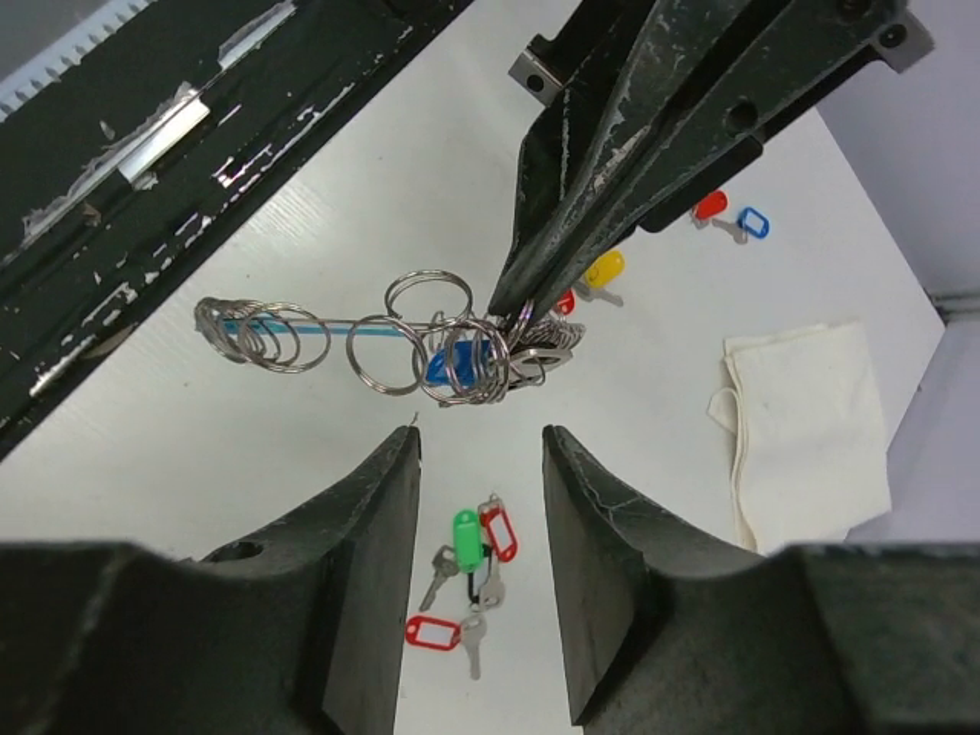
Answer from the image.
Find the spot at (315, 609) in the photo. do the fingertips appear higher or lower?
higher

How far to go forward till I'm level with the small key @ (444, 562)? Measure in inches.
3.8

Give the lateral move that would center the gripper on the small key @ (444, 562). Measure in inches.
left: 1.3

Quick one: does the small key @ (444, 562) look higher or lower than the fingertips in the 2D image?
lower

